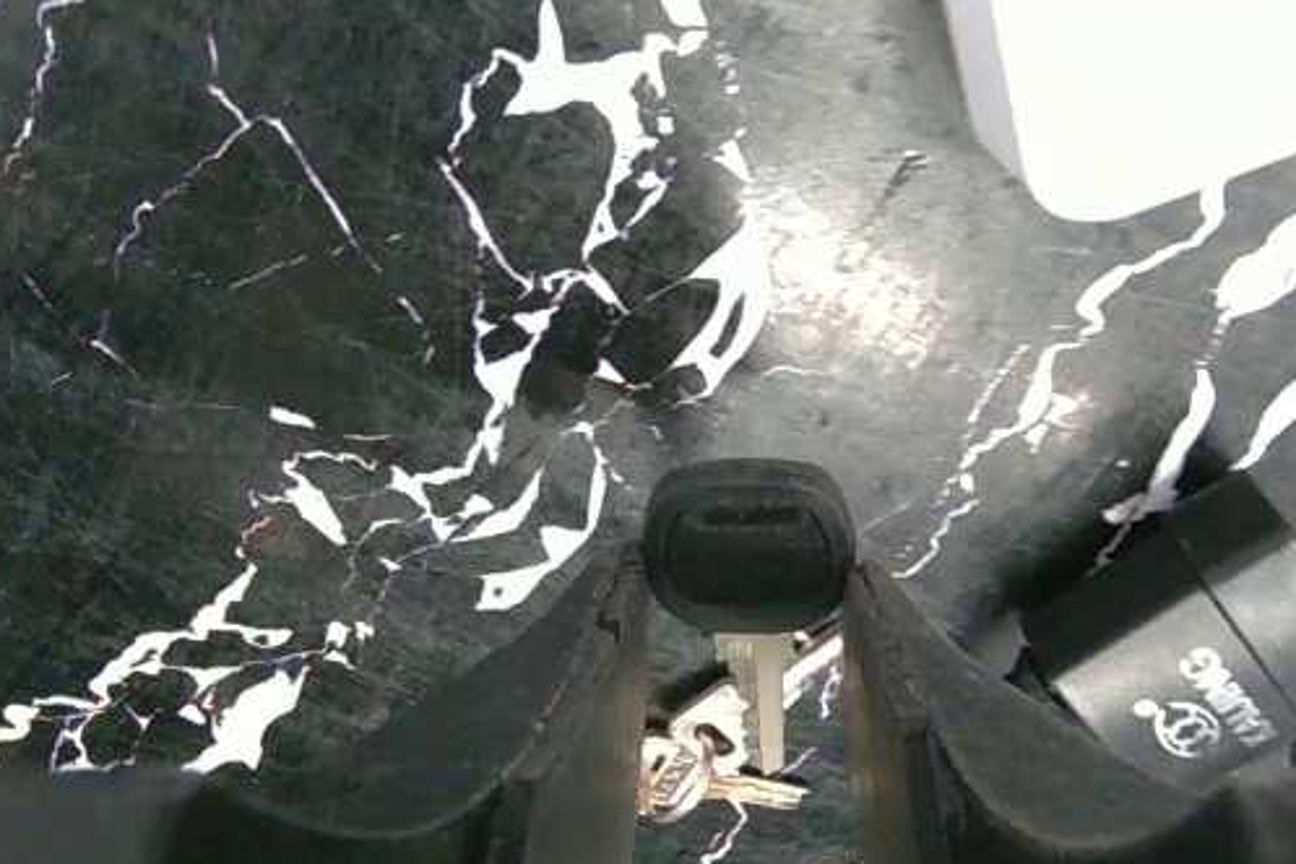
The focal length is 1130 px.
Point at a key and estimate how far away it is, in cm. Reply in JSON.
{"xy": [745, 526], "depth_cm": 13.6}
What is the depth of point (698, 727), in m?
0.204
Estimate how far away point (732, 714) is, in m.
0.204
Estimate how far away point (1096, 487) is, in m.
0.198
